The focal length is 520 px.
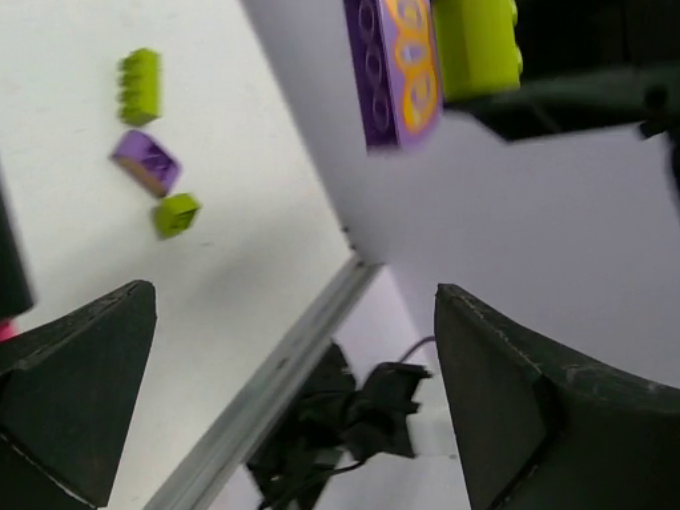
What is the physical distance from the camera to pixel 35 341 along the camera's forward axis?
0.312ft

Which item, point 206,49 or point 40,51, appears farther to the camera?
point 206,49

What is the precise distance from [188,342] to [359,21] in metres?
0.373

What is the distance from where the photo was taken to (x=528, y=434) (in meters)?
0.087

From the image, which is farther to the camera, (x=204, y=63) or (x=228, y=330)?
(x=204, y=63)

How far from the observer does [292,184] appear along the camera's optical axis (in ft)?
2.164

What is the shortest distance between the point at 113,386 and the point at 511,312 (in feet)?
2.344

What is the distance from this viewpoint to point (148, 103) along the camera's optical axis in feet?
1.479

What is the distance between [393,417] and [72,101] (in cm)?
40.0

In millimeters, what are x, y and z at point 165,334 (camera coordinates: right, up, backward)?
(-157, -72, -463)

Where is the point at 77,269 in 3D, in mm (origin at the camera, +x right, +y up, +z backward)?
(-209, -12, -404)

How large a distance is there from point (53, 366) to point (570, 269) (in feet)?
2.303

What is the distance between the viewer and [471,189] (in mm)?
696

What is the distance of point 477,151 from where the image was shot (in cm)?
66.8

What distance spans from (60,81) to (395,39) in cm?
35.5

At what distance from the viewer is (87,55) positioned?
43.9cm

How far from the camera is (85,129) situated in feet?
1.405

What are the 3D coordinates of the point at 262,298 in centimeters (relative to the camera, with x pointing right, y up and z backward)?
(-8.6, -4.8, -57.8)

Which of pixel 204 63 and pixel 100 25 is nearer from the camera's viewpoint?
pixel 100 25

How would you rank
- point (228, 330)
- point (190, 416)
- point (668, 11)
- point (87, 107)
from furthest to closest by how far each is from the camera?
point (228, 330), point (190, 416), point (87, 107), point (668, 11)

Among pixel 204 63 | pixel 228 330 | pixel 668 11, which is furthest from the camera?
pixel 204 63

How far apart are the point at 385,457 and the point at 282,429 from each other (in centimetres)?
22.4

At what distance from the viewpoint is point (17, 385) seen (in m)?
0.080
